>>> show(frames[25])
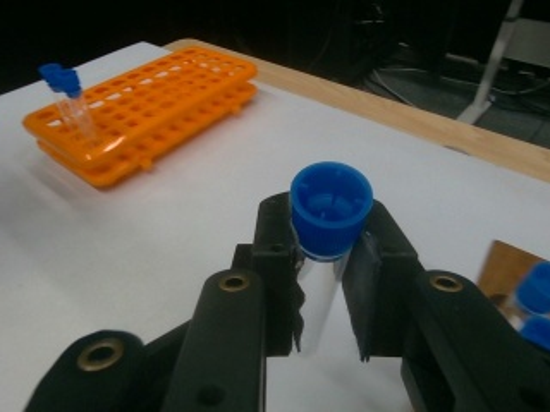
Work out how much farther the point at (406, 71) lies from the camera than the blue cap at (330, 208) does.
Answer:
184.6 centimetres.
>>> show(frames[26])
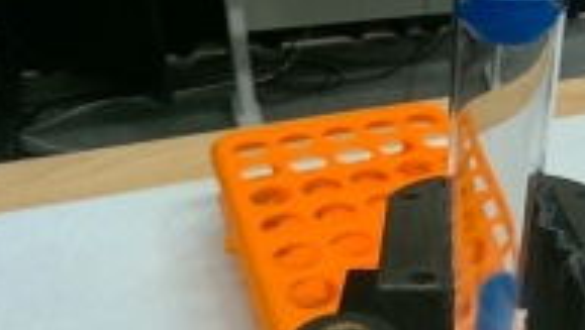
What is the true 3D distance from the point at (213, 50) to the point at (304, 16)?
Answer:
52.2 centimetres.
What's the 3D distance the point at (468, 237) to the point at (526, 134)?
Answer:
1.6 centimetres.
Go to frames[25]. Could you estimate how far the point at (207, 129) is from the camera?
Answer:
44.5 centimetres.
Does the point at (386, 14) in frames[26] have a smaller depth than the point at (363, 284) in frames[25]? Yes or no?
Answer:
No.
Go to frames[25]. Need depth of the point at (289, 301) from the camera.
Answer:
7.8 centimetres.
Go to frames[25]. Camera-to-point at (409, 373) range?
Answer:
7.3 centimetres.
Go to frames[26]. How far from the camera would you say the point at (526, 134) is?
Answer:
7.3 centimetres.
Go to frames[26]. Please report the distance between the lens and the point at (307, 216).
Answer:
27.8 centimetres.
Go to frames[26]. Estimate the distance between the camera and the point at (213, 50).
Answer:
220.4 centimetres.
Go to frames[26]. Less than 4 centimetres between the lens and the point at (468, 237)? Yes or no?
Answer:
No.
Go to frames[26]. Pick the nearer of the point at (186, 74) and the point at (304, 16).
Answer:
The point at (304, 16).
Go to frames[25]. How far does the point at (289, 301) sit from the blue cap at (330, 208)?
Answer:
2.2 centimetres.
